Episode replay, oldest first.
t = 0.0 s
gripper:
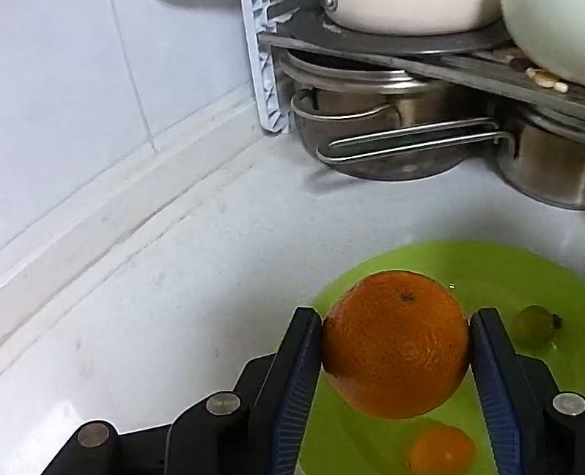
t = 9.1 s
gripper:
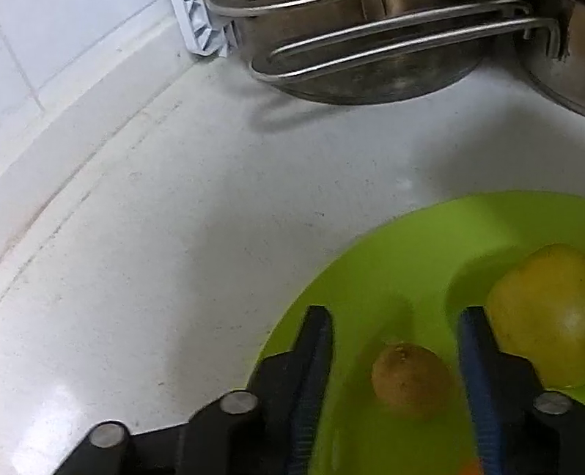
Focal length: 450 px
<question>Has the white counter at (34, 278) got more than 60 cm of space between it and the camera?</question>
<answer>No.</answer>
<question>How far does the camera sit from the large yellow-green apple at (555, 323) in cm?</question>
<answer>About 12 cm.</answer>
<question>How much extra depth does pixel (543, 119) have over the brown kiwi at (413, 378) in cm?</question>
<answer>About 9 cm.</answer>
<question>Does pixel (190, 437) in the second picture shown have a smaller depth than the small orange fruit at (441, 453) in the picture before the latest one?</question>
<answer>Yes.</answer>
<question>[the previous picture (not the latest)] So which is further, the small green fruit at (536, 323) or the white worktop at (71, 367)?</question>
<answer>The white worktop.</answer>
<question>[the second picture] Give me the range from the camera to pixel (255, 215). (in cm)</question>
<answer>About 24 cm.</answer>
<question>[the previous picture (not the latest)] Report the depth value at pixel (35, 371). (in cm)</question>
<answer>About 32 cm.</answer>
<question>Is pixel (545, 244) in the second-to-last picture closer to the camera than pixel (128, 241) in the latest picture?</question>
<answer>No.</answer>
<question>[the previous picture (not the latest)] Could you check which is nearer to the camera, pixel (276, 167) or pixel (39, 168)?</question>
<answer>Pixel (39, 168).</answer>
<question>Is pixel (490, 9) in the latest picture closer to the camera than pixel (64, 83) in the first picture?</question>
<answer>Yes.</answer>
